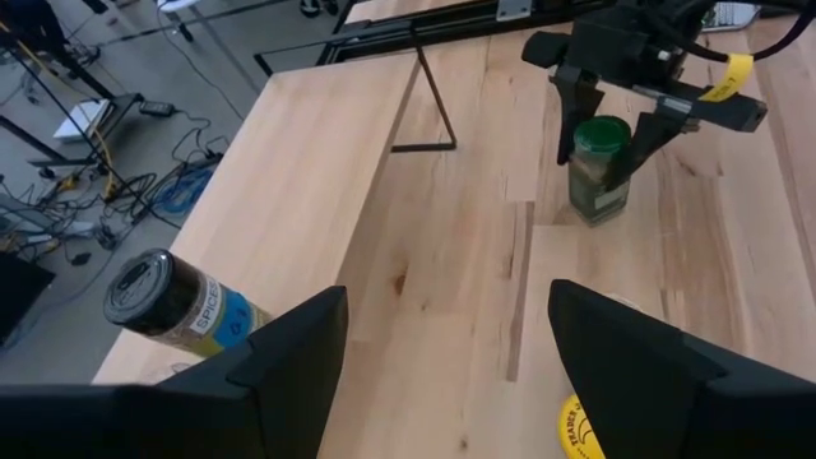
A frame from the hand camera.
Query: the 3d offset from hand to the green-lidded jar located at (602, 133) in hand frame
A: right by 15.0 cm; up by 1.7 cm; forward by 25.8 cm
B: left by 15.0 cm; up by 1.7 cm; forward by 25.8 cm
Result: A
